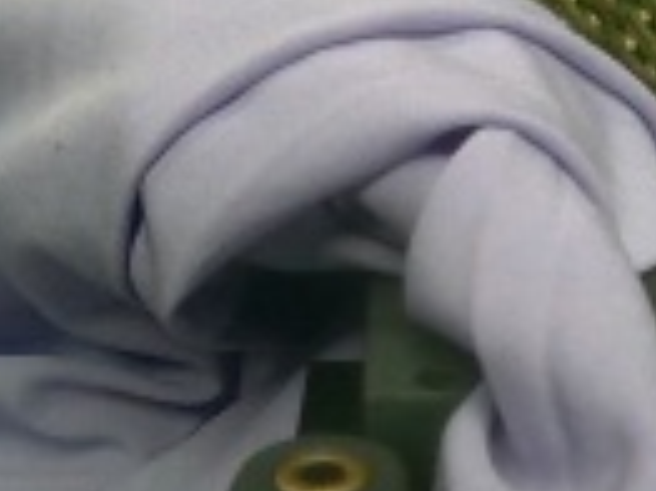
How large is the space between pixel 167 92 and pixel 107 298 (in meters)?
0.024

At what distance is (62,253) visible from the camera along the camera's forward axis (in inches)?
3.97

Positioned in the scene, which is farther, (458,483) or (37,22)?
(37,22)

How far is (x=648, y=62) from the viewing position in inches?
9.86

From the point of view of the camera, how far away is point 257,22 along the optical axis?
94mm

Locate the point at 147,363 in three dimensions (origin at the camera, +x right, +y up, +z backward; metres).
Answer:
(-0.019, -0.012, -0.115)

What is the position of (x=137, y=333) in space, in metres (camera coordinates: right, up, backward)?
(-0.019, -0.009, -0.111)

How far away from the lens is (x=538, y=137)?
0.093 m

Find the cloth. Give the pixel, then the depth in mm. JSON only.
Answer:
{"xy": [2, 207], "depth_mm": 104}

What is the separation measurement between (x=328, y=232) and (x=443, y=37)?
20 millimetres

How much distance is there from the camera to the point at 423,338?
90 mm

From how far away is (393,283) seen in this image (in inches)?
3.84

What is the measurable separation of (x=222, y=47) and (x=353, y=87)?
1.2 cm

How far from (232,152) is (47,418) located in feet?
0.134

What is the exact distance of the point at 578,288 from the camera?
0.272ft

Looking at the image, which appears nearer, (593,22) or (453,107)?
(453,107)

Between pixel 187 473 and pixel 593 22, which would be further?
pixel 593 22

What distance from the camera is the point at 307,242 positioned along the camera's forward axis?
96 mm
